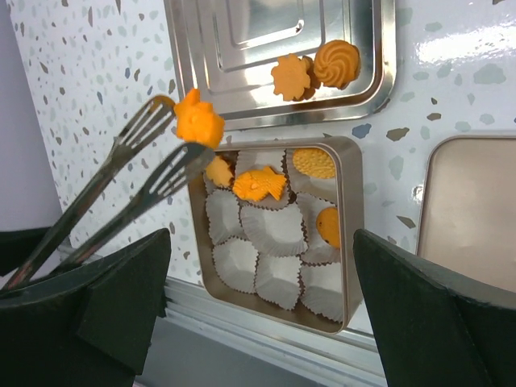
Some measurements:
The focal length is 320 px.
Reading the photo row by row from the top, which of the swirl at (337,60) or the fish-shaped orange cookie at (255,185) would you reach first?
The swirl.

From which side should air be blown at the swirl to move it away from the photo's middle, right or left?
Left.

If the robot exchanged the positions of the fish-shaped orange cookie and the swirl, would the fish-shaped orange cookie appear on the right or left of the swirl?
Right.

